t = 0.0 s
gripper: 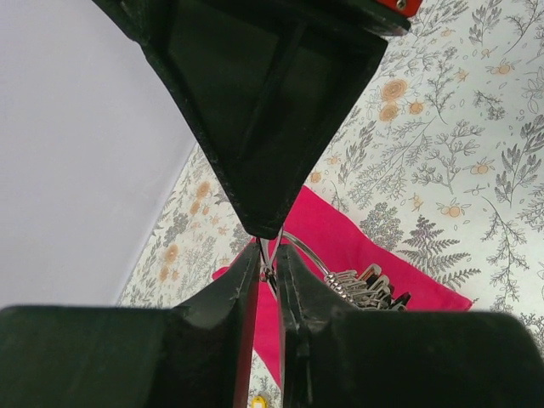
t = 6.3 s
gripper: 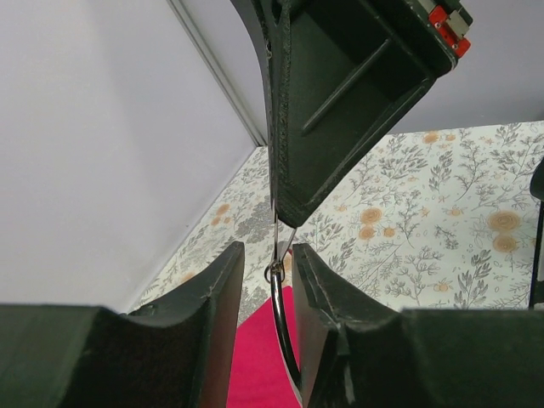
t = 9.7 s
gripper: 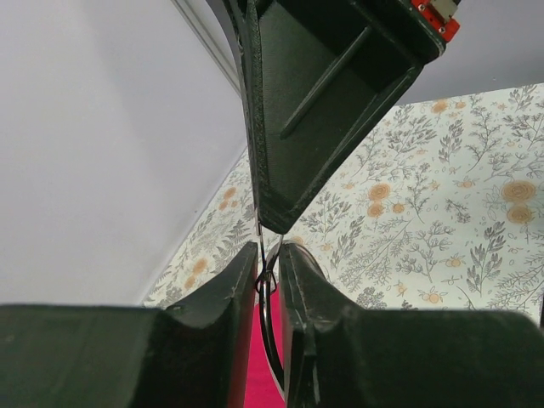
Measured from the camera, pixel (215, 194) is 89 centimetres away.
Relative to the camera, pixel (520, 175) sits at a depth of 47 centimetres.
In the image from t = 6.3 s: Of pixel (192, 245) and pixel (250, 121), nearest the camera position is pixel (192, 245).
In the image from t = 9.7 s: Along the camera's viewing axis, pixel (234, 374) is 7 centimetres out.
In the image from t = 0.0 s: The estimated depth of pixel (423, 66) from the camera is 48 centimetres.
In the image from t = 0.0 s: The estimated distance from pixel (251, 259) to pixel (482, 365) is 9 centimetres.
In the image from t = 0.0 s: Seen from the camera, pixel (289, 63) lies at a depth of 9 centimetres.
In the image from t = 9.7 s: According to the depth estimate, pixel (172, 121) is 82 centimetres from the camera.
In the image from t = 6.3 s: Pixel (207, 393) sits 7 centimetres from the camera.
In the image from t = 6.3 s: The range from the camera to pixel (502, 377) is 3 centimetres.
